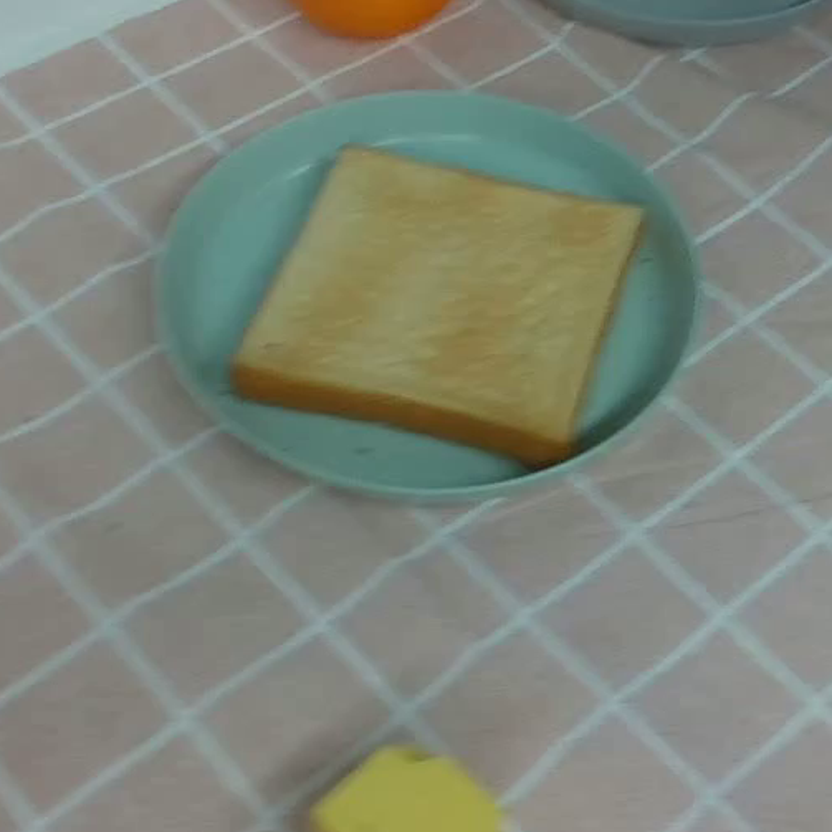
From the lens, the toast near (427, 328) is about 20.6 inches away.
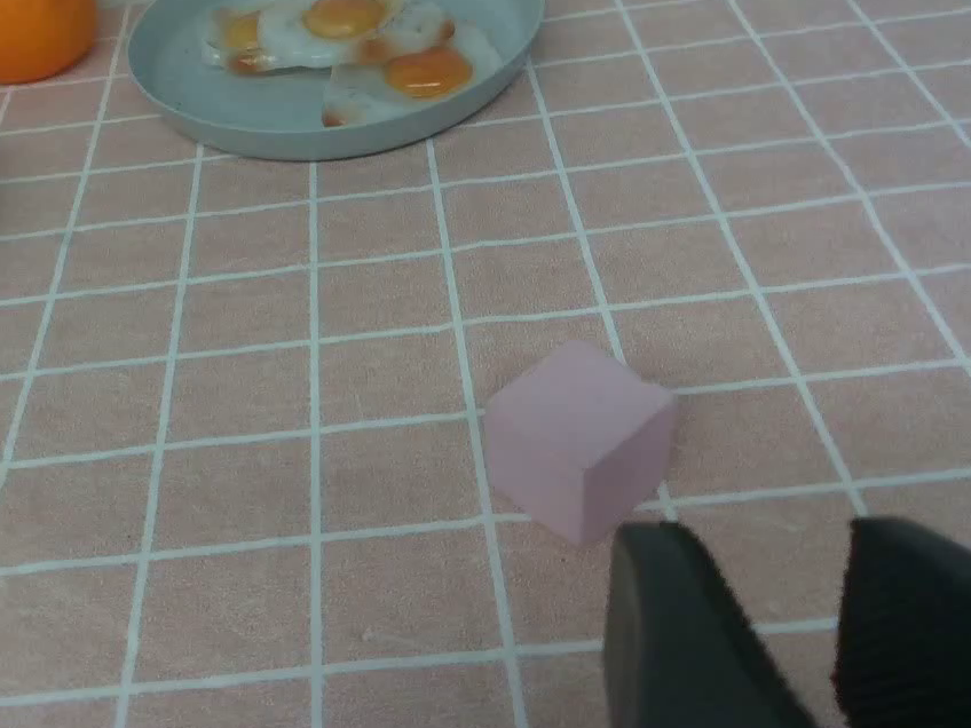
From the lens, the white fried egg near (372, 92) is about 17.3 inches away.
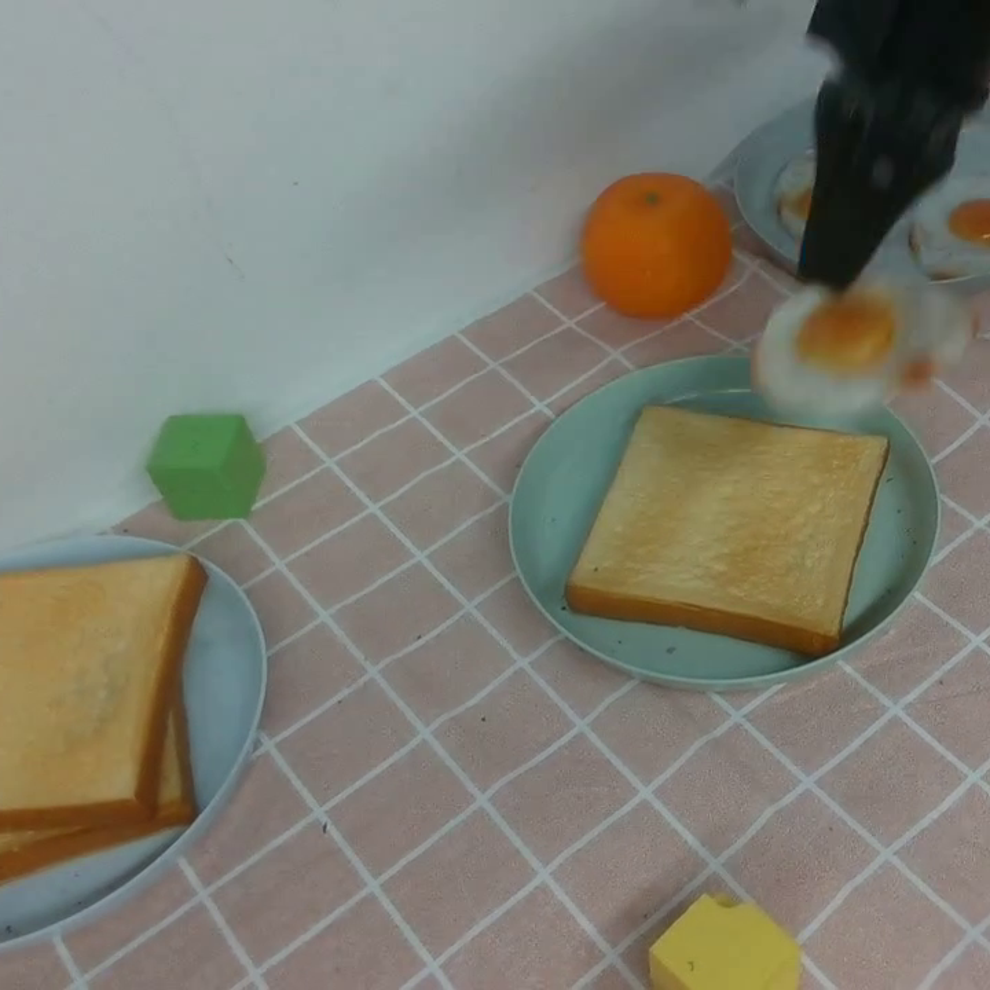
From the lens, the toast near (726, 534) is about 21.0 inches away.
